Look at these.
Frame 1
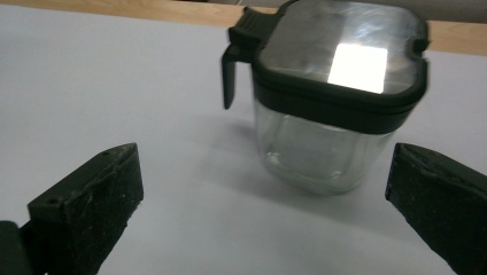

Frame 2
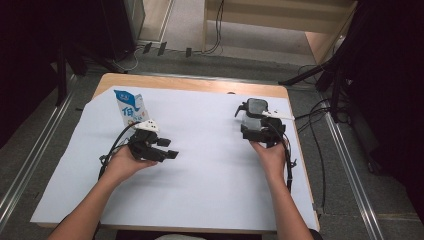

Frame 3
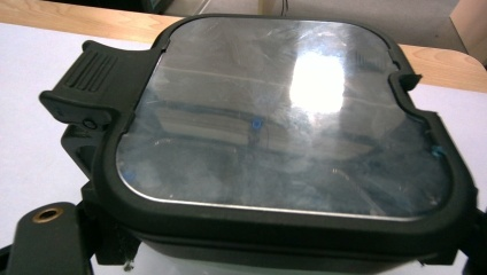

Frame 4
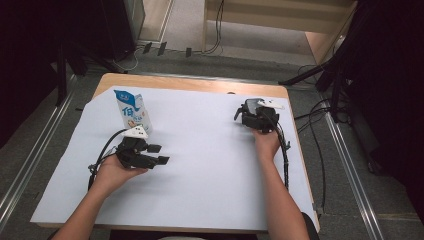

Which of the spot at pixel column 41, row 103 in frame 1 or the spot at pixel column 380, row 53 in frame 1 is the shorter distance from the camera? the spot at pixel column 380, row 53 in frame 1
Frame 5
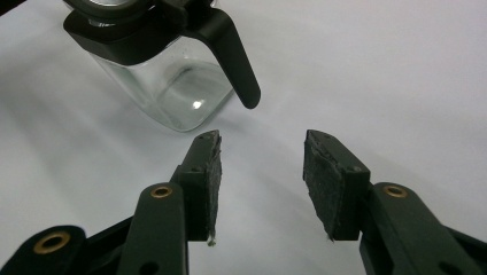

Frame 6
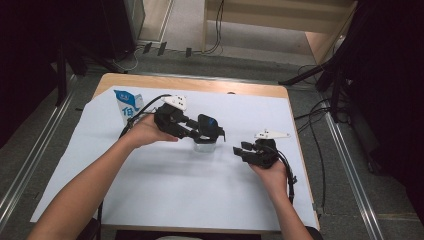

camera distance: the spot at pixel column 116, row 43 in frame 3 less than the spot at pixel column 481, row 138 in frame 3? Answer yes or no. no
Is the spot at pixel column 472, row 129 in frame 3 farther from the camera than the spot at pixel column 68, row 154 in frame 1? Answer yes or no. no
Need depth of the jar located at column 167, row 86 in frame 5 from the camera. roughly 215mm
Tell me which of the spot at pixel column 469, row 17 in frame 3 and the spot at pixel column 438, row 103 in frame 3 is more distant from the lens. the spot at pixel column 469, row 17 in frame 3
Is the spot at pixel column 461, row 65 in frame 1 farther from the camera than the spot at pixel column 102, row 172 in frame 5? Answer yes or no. yes
